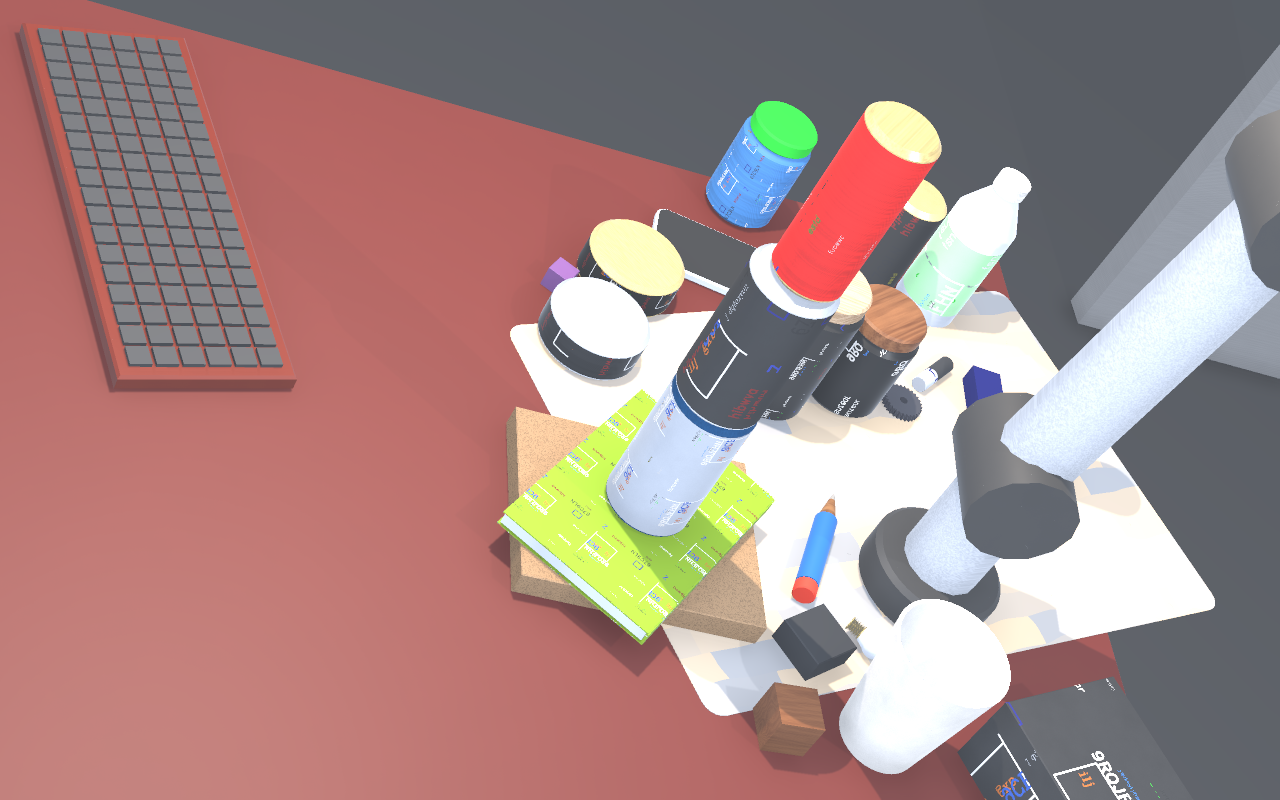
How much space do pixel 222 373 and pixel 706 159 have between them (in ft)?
5.900

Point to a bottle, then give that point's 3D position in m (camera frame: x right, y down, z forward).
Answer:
(965, 248), at (0.282, -0.131, 1.779)

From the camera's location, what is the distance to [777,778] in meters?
1.420

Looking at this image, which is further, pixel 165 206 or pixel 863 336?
pixel 863 336

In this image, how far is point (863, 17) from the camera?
3633 mm

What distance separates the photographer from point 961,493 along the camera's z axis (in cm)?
149.9

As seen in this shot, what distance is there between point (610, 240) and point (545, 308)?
0.100 metres

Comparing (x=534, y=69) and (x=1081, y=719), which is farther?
(x=534, y=69)

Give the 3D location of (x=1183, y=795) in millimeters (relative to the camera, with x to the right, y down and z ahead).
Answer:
(391, 284, 1477)

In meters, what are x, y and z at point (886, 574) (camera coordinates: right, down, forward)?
(0.186, 0.132, 1.555)

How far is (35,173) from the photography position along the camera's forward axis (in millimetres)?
1501

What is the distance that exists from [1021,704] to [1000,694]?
6.8 centimetres

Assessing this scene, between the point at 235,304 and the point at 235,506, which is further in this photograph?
the point at 235,304

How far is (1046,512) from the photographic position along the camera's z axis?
1476mm

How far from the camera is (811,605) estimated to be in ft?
5.069

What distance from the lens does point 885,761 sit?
1.452 m

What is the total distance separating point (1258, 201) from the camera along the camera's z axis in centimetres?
129.6

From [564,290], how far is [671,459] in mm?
244

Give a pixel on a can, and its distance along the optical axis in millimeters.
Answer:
(856, 201), 1258 millimeters
